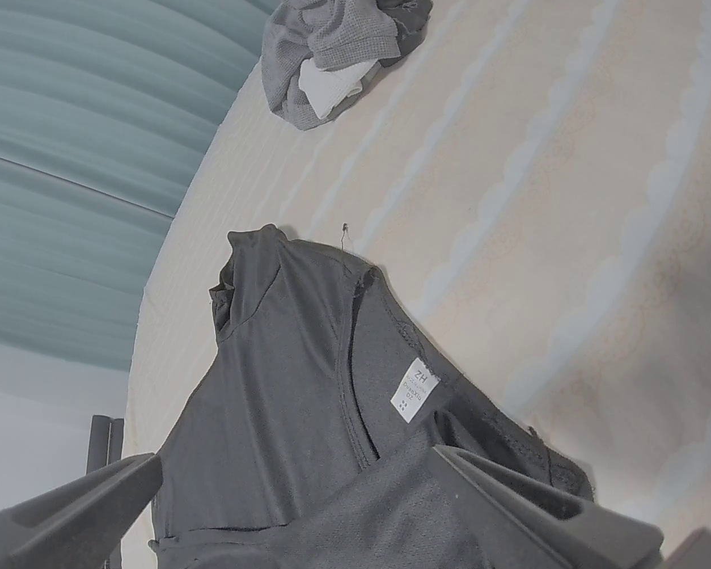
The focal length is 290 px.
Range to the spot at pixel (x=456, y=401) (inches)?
The depth is 5.7 inches.
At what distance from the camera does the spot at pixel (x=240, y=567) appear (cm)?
18.2 centimetres from the camera.
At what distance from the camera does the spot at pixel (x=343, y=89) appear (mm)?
I'd estimate 290 millimetres.
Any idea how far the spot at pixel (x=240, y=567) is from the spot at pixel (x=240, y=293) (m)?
roughly 0.309 metres
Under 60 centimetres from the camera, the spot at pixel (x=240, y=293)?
yes
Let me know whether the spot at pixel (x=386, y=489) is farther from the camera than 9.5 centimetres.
yes
